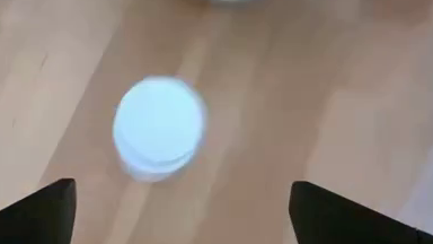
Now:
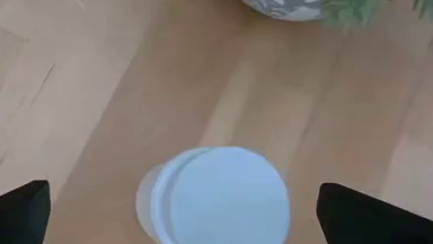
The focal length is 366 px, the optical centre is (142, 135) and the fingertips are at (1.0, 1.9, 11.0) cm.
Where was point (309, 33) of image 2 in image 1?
[252, 10]
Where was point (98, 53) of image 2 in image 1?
[81, 42]
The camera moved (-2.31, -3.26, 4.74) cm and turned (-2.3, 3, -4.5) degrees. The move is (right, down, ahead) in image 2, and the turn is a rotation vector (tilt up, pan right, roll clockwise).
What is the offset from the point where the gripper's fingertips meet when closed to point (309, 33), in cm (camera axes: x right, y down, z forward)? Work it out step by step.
Same point in image 1: (252, 10)
Lens distortion: small
Without the rotation = (252, 10) rotated by (2.3, -3, 4.5) degrees = (243, 4)
Disparity in x = 243 - 309 = -66 px
Pixels from centre = 243 - 142 = 101 px
Depth = (focal length · move right - pixels from centre · move ahead) / disparity = (366 · (-2.31) - 101 · 4.74) / (-66) = (-845.46 - 478.74) / (-66) = -1324.2 / (-66) = 20.1 cm
Right of the camera = (x - centre x) · depth / focal length = (309 - 142) · 20.1 / 366 = 9.2 cm
Down from the camera = (y - centre y) · depth / focal length = (33 - 135) · 20.1 / 366 = -5.6 cm
Offset = (right, down, depth) - fingertips = (9.2, -5.6, 20.1) - (1.0, 1.9, 11.0) = (8.2, -7.5, 9.1) cm
Between the fingers? no
